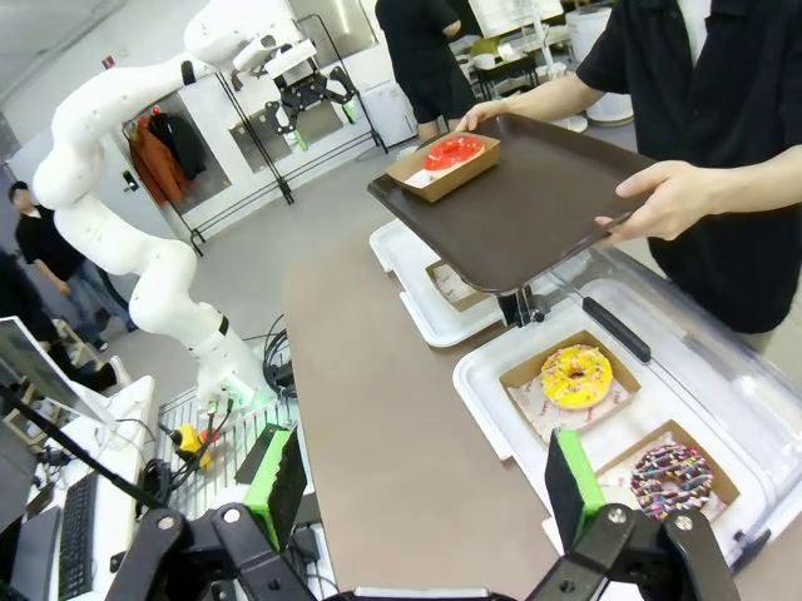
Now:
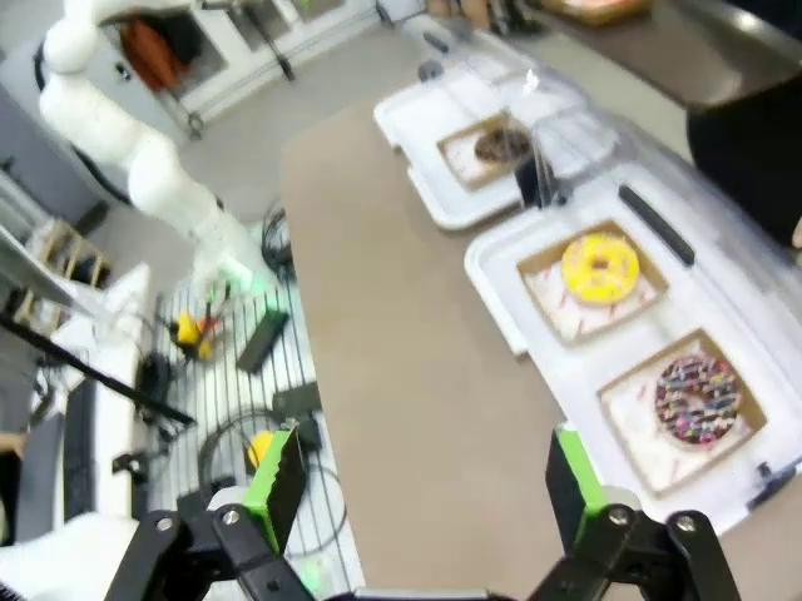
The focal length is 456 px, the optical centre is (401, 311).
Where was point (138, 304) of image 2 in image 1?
[141, 413]
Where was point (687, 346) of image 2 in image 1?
[659, 438]
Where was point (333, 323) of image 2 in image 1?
[331, 436]
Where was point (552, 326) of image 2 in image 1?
[534, 431]
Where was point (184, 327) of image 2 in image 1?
[187, 436]
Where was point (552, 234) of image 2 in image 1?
[531, 349]
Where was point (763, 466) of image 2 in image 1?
[739, 534]
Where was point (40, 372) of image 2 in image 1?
[40, 467]
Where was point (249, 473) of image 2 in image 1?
hidden
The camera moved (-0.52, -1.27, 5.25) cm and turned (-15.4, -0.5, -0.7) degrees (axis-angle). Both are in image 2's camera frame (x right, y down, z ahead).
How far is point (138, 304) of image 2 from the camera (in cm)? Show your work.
In image 1: (141, 413)
Lens distortion: too large to triangulate
Depth ≈ 106.0 cm
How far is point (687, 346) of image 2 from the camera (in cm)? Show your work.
In image 1: (659, 438)
Lens distortion: too large to triangulate
Depth ≈ 41.6 cm
